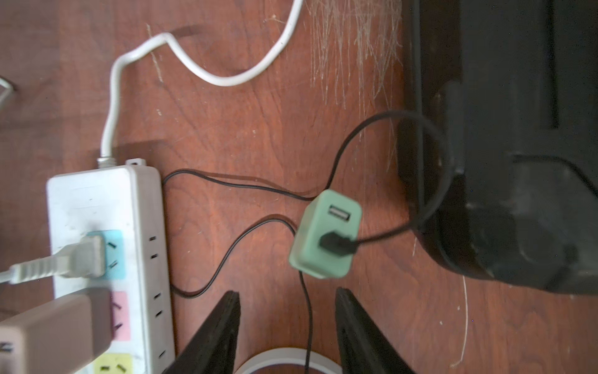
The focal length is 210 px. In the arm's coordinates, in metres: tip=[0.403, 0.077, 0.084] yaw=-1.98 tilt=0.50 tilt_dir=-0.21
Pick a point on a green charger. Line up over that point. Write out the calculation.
Green charger: at (325, 247)
Spot straight below the gripper: (303, 256)
Error right in the picture ≈ 0.014 m
Error up in the picture ≈ 0.025 m
Picture right, in the arm's axes = (cos(yaw), sin(yaw)) = (cos(-1.98), sin(-1.98)) = (-0.398, -0.917)
Picture up, in the arm's axes = (-sin(yaw), cos(yaw)) = (0.917, -0.398)
Move = error right × picture right + error up × picture up = 0.014 × (-0.398, -0.917) + 0.025 × (0.917, -0.398) = (0.017, -0.023) m
Goal = tip + move = (0.403, 0.077) + (0.017, -0.023) = (0.420, 0.054) m
Length of the move = √(0.017² + (-0.023)²) = 0.029 m
Already lined up (within 0.02 m)? 0.029 ≥ 0.02, so no
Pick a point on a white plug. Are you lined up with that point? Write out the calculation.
White plug: at (79, 261)
Spot straight below the gripper: (303, 256)
Error right in the picture ≈ -0.147 m
Error up in the picture ≈ 0.004 m
Picture right, in the arm's axes = (cos(yaw), sin(yaw)) = (cos(-1.98), sin(-1.98)) = (-0.398, -0.917)
Picture up, in the arm's axes = (-sin(yaw), cos(yaw)) = (0.917, -0.398)
Move = error right × picture right + error up × picture up = -0.147 × (-0.398, -0.917) + 0.004 × (0.917, -0.398) = (0.062, 0.133) m
Goal = tip + move = (0.403, 0.077) + (0.062, 0.133) = (0.465, 0.210) m
Length of the move = √(0.062² + 0.133²) = 0.147 m
Lined up (within 0.02 m)? 0.147 ≥ 0.02, so no
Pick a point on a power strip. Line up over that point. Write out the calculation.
Power strip: at (106, 201)
Spot straight below the gripper: (303, 256)
Error right in the picture ≈ -0.141 m
Error up in the picture ≈ 0.041 m
Picture right, in the arm's axes = (cos(yaw), sin(yaw)) = (cos(-1.98), sin(-1.98)) = (-0.398, -0.917)
Picture up, in the arm's axes = (-sin(yaw), cos(yaw)) = (0.917, -0.398)
Move = error right × picture right + error up × picture up = -0.141 × (-0.398, -0.917) + 0.041 × (0.917, -0.398) = (0.094, 0.113) m
Goal = tip + move = (0.403, 0.077) + (0.094, 0.113) = (0.497, 0.190) m
Length of the move = √(0.094² + 0.113²) = 0.147 m
Already lined up (within 0.02 m)? 0.147 ≥ 0.02, so no
